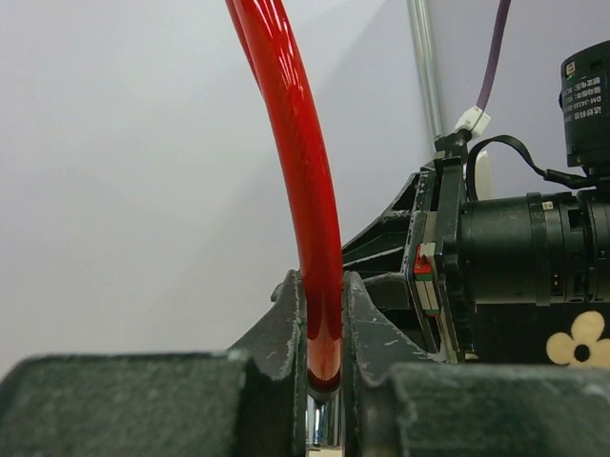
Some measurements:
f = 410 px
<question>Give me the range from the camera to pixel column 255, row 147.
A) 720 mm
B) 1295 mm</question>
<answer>A</answer>
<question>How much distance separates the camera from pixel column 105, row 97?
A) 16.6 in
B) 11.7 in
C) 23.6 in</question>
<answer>C</answer>
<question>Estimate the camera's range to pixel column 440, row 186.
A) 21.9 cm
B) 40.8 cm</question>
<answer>A</answer>
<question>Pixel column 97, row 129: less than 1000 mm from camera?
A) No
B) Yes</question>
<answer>B</answer>
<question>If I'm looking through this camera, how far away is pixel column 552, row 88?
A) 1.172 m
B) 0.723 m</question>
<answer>B</answer>
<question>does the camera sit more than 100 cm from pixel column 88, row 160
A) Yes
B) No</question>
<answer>B</answer>
